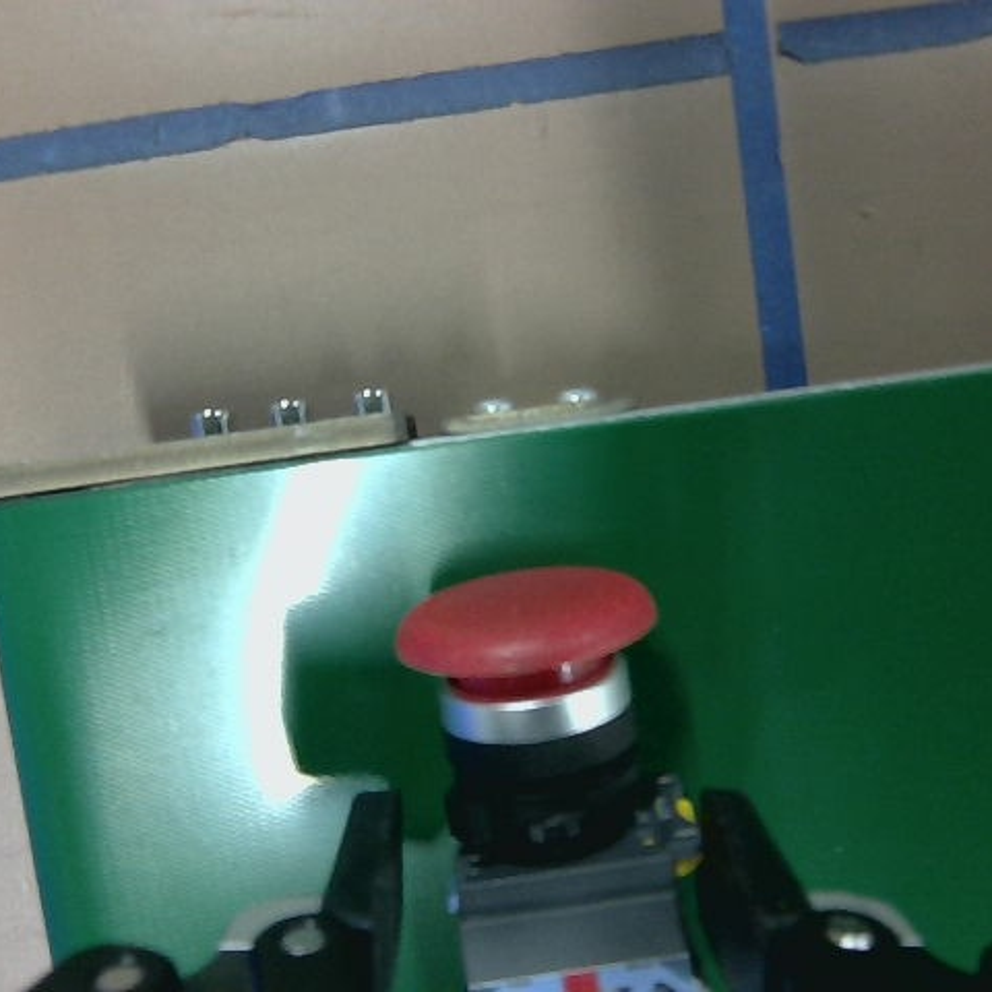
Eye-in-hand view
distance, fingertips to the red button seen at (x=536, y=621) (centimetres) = 4.5
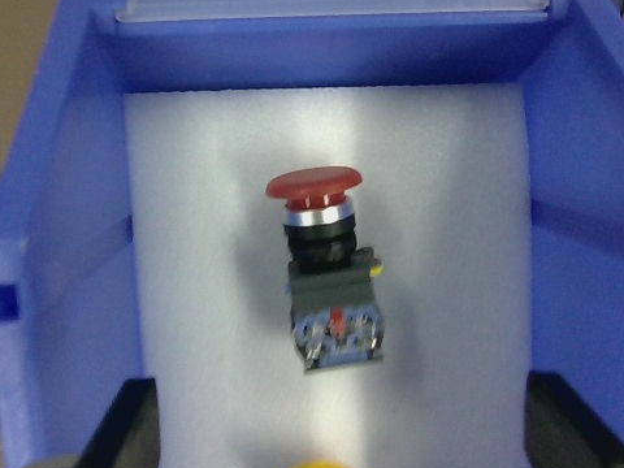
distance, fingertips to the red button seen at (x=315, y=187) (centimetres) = 9.0
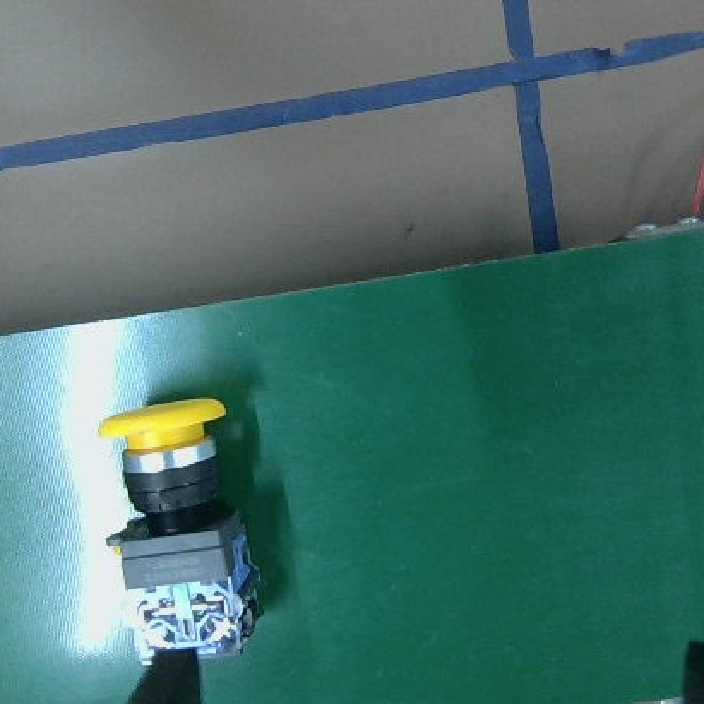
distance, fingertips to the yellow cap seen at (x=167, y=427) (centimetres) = 12.5
